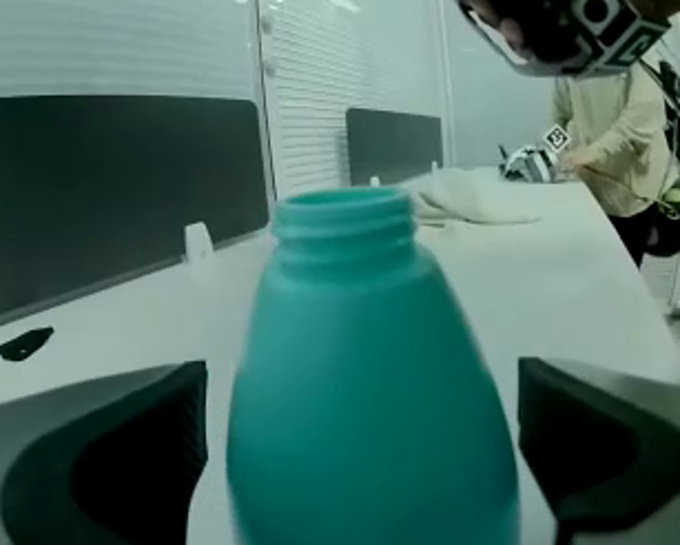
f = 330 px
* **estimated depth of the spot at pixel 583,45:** 16.3 cm
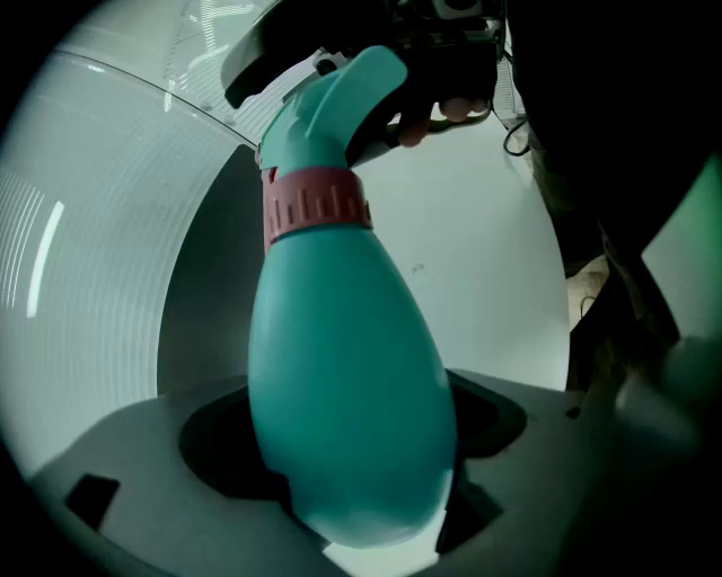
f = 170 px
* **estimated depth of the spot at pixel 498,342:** 16.1 cm
